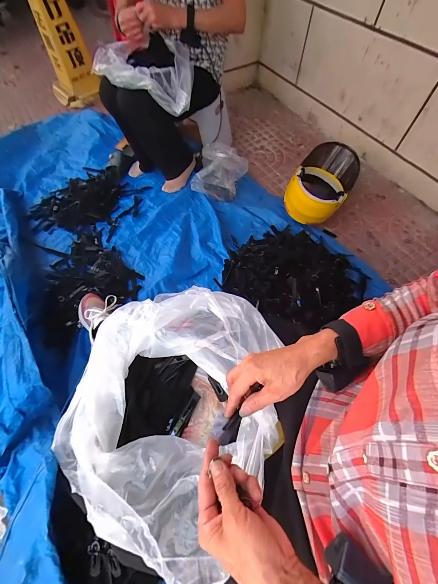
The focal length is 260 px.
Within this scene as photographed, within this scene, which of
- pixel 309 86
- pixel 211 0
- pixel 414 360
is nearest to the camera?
pixel 414 360

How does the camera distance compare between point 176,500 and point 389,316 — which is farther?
point 176,500

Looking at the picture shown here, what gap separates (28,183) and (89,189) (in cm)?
32.1

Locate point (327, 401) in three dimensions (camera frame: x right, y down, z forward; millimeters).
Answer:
(153, 154, 363)

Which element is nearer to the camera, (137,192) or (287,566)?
(287,566)

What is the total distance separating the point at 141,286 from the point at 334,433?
768 millimetres

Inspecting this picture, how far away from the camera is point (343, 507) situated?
10.43 inches

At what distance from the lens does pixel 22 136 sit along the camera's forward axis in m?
1.276

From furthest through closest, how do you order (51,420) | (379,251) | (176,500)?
(379,251), (51,420), (176,500)

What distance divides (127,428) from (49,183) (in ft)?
4.076

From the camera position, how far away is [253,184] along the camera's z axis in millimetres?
1193

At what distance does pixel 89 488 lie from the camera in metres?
0.362

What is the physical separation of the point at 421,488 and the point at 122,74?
1071 millimetres

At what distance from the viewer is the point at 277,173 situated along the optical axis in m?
1.256

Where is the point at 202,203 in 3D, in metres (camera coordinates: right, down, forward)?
(-0.072, -0.387, 1.124)

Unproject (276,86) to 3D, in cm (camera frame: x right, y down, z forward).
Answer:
(33.9, -121.0, 152.2)

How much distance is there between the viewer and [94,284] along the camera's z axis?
0.919 metres

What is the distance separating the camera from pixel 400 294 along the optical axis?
33.5cm

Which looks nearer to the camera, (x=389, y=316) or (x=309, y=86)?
(x=389, y=316)

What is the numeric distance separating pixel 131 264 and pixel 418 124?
1.355m

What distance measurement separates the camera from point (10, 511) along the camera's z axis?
57.9 centimetres

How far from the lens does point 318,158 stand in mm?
1099

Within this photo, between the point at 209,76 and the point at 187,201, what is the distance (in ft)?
1.454
